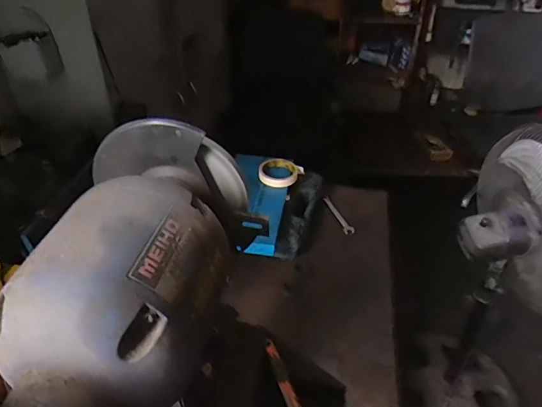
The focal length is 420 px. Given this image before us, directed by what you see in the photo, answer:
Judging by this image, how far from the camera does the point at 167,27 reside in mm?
1459

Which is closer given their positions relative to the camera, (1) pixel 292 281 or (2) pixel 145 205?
(2) pixel 145 205

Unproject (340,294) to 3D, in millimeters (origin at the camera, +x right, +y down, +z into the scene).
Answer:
(135, 177, 814)

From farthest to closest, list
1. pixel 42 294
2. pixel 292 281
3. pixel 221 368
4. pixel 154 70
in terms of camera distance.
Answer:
pixel 154 70
pixel 292 281
pixel 221 368
pixel 42 294

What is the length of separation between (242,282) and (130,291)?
635 mm

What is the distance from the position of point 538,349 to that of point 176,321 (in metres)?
2.06

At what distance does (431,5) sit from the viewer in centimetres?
251.3

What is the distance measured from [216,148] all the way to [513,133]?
0.93 meters

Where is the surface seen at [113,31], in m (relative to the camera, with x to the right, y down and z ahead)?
(-0.477, -0.522, 1.270)

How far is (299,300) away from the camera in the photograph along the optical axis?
2.699 feet

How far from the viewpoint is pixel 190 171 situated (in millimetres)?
397

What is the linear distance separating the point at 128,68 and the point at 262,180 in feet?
2.23

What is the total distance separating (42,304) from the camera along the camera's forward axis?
243mm

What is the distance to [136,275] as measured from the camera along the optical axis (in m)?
0.26

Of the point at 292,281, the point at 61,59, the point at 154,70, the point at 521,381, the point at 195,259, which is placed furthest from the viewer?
the point at 521,381

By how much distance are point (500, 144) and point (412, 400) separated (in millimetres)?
954

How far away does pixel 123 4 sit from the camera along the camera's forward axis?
4.138ft

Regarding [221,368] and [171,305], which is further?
[221,368]

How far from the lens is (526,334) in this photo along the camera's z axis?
6.052 ft

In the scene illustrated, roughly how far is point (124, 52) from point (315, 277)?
96.1cm

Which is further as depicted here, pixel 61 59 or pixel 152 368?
pixel 61 59

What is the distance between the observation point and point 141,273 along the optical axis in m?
0.27

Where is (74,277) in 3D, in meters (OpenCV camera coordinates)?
(-0.119, 0.044, 0.252)
